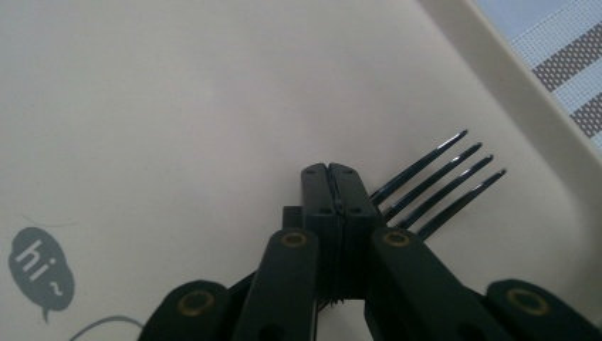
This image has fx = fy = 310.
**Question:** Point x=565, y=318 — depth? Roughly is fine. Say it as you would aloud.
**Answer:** five centimetres

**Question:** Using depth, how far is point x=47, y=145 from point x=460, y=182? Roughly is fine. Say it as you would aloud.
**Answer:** sixteen centimetres

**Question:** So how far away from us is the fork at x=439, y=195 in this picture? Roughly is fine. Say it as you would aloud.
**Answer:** eleven centimetres

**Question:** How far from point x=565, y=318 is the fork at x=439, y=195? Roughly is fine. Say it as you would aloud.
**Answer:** seven centimetres

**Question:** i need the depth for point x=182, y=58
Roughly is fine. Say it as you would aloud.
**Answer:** twelve centimetres

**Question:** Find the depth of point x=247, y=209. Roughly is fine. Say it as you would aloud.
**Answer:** eleven centimetres

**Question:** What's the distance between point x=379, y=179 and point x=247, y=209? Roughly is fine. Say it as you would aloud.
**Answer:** five centimetres

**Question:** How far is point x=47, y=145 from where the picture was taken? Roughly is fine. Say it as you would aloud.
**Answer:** twelve centimetres

